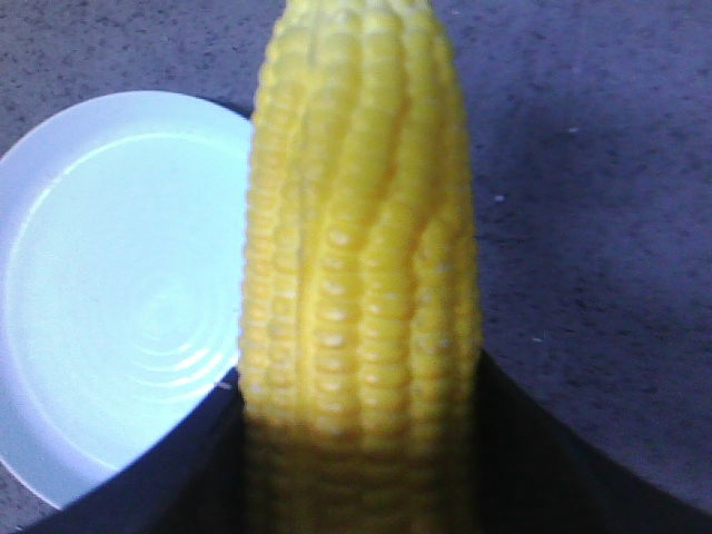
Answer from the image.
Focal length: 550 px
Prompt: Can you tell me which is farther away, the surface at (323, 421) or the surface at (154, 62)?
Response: the surface at (154, 62)

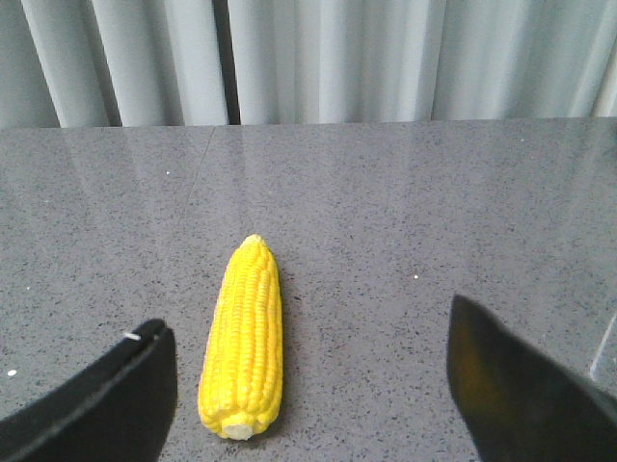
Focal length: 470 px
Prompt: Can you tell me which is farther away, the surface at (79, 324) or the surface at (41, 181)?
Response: the surface at (41, 181)

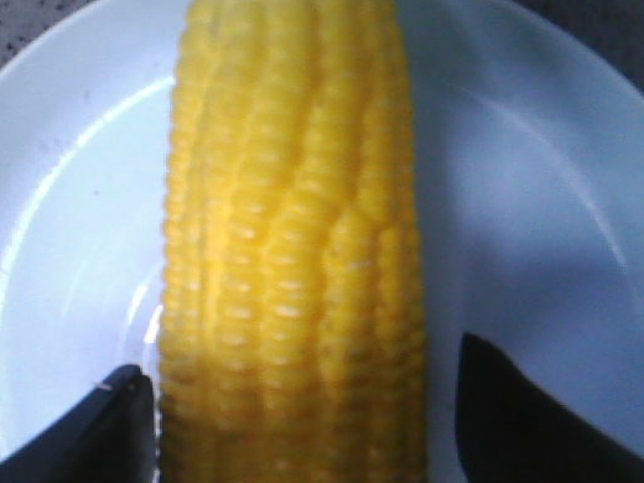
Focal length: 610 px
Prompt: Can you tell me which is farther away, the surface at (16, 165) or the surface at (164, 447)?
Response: the surface at (16, 165)

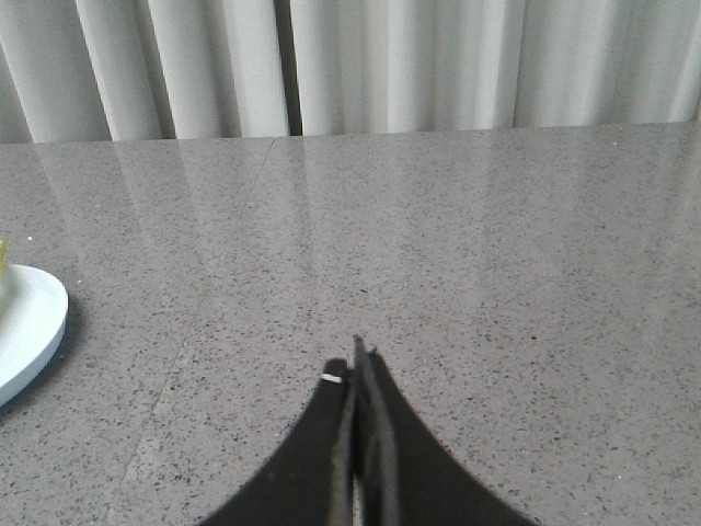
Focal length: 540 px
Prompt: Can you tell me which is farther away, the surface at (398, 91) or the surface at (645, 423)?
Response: the surface at (398, 91)

